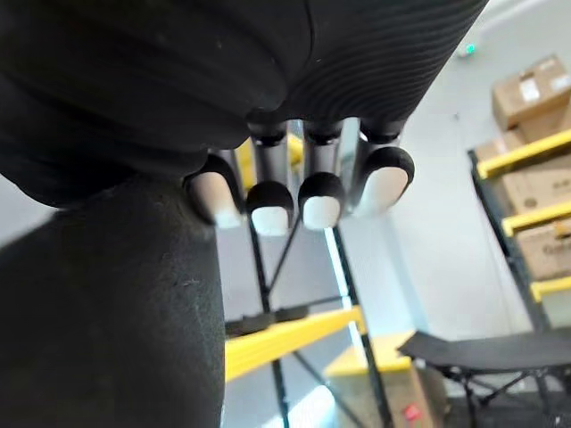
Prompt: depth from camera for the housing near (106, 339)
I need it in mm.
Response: 48

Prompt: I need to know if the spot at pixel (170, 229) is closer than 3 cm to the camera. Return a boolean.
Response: False

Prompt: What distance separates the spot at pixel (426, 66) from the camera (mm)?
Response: 65

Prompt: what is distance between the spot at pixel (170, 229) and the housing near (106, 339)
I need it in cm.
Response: 2.7

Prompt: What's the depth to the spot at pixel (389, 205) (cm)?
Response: 10.5

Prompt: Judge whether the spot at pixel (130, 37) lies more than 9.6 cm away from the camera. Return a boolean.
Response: False

